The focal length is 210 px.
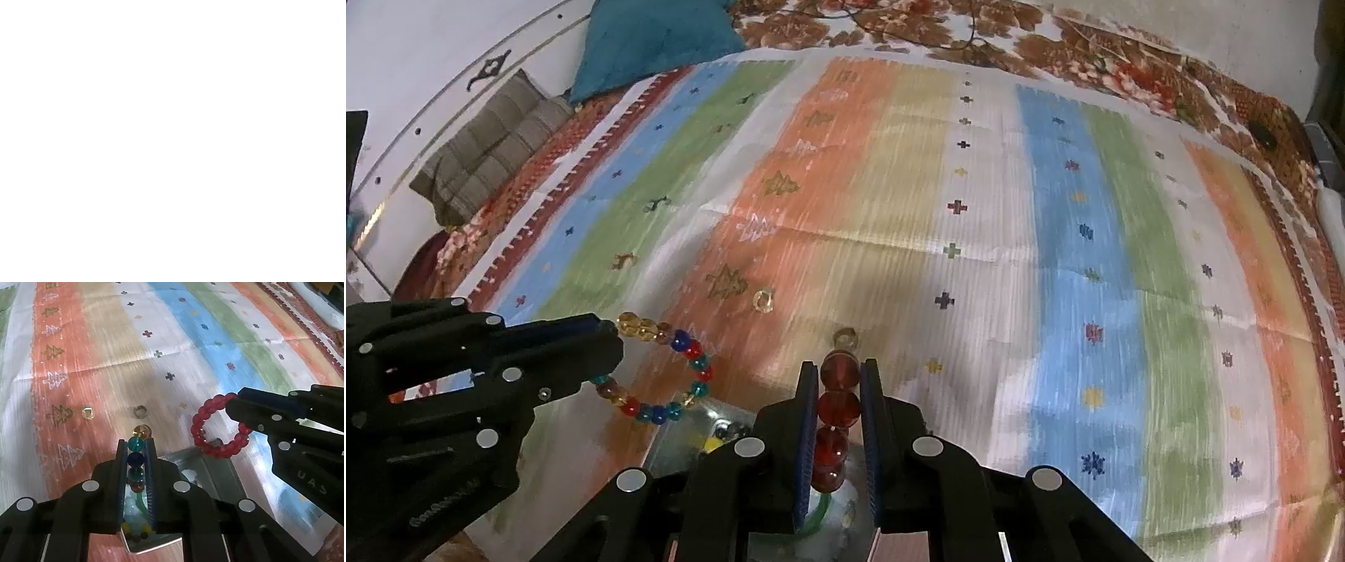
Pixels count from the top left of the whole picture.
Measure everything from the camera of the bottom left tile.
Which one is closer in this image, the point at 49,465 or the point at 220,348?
the point at 49,465

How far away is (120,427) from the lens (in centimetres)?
29.7

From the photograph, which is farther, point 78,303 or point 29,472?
point 78,303

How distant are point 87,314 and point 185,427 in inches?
12.62

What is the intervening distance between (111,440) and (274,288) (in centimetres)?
97.7

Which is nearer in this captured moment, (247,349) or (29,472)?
(29,472)

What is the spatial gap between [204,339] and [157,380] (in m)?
0.162

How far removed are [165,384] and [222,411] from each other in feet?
0.348

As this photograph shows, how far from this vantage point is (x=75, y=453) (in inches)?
10.18

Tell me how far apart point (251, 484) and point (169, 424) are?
0.515 feet

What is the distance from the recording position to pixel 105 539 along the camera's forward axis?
22.1 centimetres

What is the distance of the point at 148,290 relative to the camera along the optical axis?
484 mm

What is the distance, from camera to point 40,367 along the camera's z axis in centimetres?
30.3

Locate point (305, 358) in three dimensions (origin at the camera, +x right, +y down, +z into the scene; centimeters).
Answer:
(41.2, -17.0, 52.3)

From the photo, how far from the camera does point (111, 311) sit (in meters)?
0.410

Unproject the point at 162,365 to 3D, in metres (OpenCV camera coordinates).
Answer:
(-0.016, -0.099, 0.367)

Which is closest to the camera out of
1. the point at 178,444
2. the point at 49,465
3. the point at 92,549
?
the point at 92,549

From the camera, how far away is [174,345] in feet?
1.309

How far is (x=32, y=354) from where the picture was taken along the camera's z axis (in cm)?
30.9

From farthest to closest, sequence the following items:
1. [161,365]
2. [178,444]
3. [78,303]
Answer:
[78,303] → [161,365] → [178,444]

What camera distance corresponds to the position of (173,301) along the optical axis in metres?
0.479

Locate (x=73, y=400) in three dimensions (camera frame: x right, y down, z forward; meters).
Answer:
(-0.148, -0.030, 0.295)

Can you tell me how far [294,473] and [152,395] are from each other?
27.1 cm
